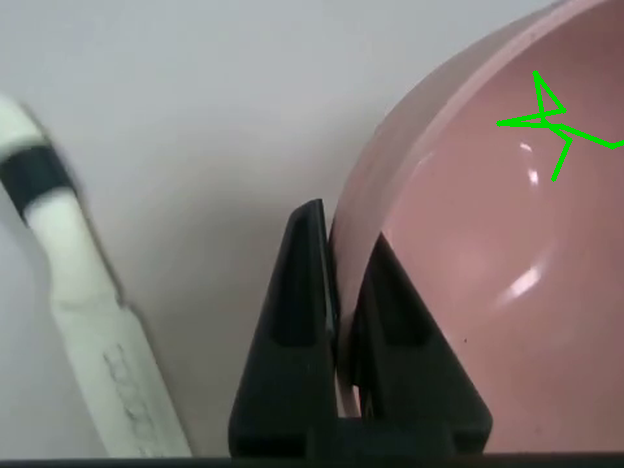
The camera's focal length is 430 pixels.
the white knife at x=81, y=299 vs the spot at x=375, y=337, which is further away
the white knife at x=81, y=299
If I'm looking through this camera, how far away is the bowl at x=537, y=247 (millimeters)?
about 152 mm
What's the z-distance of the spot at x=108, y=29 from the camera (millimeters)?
about 217 mm
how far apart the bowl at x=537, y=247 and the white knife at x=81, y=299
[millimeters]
about 168 mm
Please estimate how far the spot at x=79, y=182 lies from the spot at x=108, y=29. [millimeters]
about 89 mm
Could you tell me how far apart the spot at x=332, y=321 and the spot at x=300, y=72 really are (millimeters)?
about 202 mm
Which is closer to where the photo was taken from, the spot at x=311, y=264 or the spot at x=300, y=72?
the spot at x=311, y=264
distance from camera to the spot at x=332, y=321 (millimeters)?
about 83 mm
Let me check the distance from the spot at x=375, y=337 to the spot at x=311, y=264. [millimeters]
about 23 mm
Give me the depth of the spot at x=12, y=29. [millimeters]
about 199 mm
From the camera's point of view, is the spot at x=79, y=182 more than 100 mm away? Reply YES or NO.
YES
